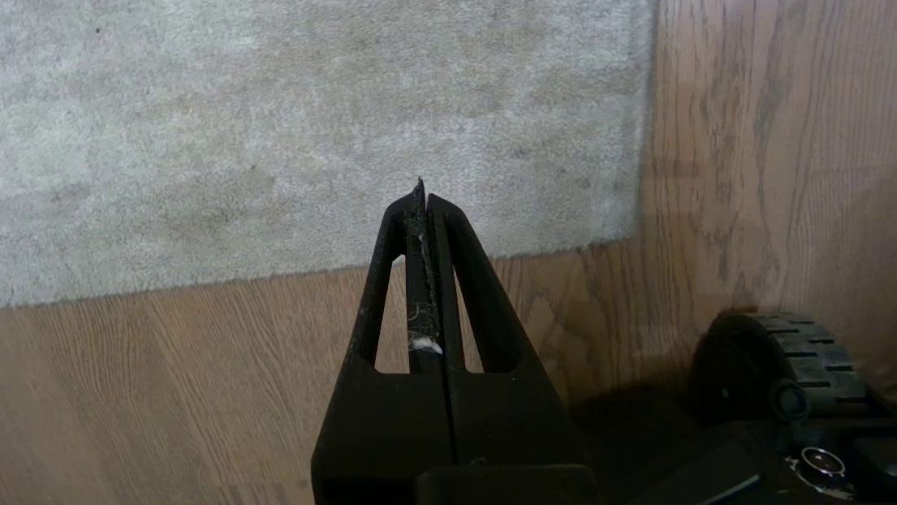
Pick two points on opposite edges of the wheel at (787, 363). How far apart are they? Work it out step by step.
True size: about 13.7 cm
Edges: (691, 370), (849, 359)
Apparent size = sqrt((849 - 691)^2 + (370 - 359)^2) = 158 px
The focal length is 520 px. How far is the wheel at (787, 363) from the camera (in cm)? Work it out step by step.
Depth = focal length * true size / apparent size = 520 * 13.7 / 158 = 45.1 cm
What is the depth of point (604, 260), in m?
0.503
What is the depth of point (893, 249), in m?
0.487
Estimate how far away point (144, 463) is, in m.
0.649
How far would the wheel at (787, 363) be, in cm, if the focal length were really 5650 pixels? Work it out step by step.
Depth = focal length * true size / apparent size = 5650 * 13.7 / 158 = 489.9 cm
